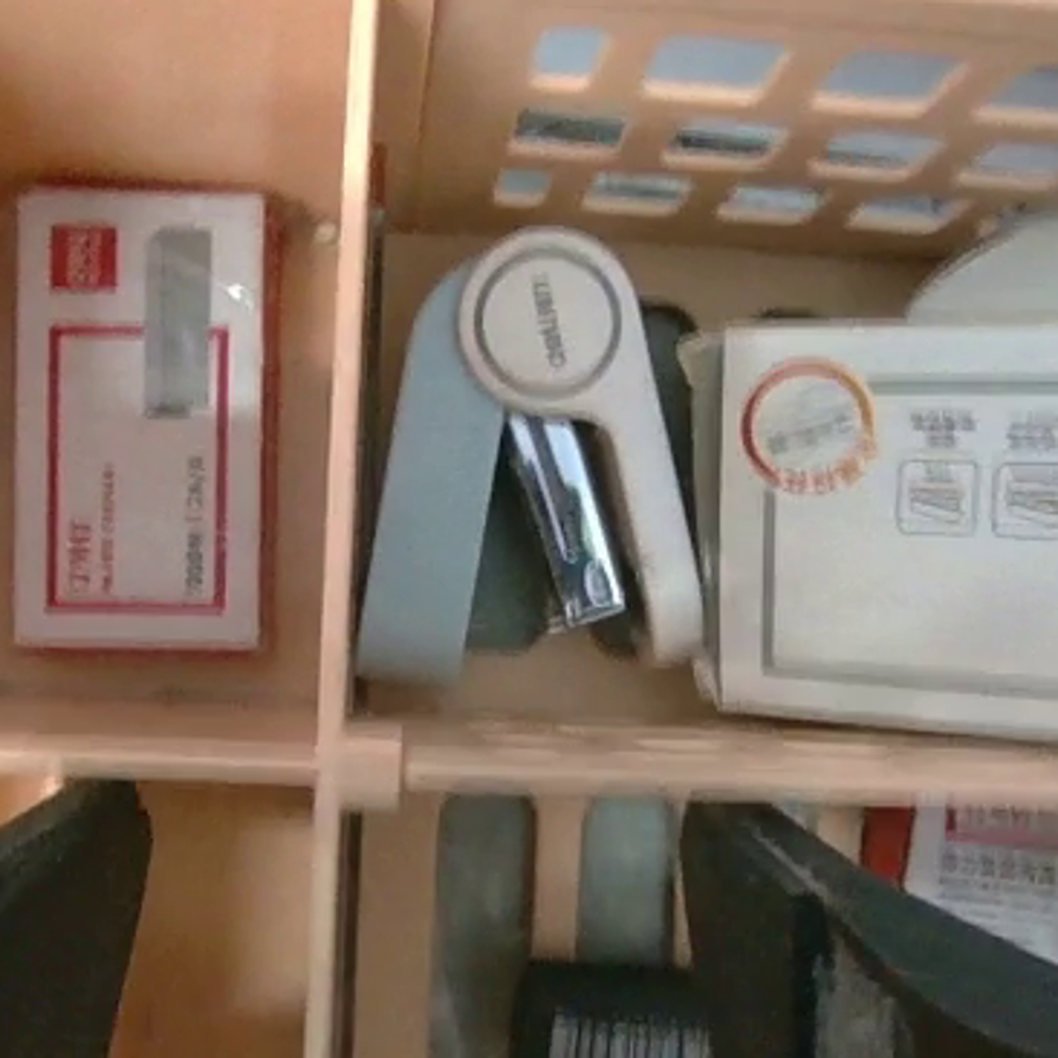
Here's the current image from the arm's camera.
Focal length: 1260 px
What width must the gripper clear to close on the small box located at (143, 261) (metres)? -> ~0.036m
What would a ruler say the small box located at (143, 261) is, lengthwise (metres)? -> ~0.068m
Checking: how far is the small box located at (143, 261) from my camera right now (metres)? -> ~0.184m
